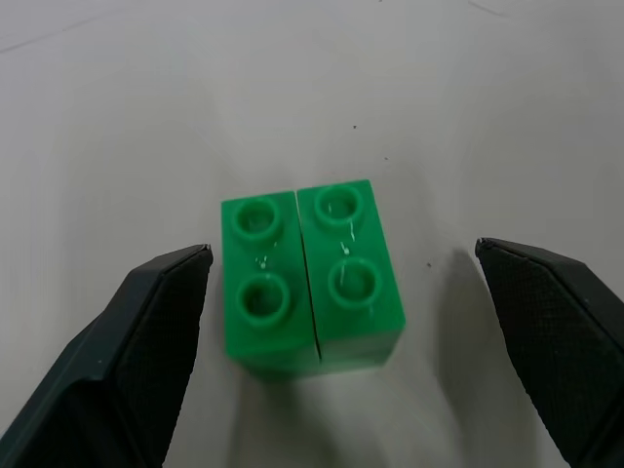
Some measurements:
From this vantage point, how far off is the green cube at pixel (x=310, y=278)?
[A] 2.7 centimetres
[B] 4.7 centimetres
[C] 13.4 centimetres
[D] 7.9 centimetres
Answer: D
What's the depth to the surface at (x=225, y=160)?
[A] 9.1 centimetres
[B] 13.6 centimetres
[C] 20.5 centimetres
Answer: B
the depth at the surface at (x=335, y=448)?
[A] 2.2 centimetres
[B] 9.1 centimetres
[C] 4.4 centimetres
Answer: B
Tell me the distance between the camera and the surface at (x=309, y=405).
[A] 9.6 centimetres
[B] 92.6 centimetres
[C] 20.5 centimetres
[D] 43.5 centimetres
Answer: A
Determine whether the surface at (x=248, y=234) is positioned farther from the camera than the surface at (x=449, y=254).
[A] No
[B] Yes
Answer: A
